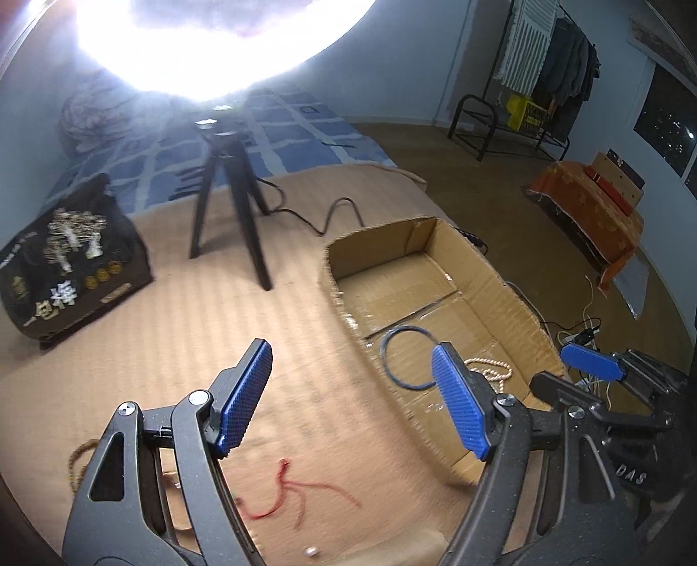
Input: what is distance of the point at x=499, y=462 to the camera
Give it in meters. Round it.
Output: 0.05 meters
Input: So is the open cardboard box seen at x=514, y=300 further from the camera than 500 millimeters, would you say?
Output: no
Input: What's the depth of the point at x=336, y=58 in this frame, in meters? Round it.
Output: 1.17 meters
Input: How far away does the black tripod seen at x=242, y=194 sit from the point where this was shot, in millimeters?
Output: 248 millimeters
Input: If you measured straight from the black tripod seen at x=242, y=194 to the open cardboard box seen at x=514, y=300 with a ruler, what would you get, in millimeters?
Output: 312 millimeters
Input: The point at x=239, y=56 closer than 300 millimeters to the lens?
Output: yes
